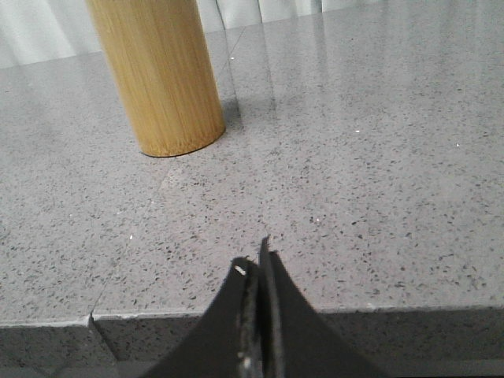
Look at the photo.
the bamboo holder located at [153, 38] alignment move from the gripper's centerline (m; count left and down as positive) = (0.072, -0.067)
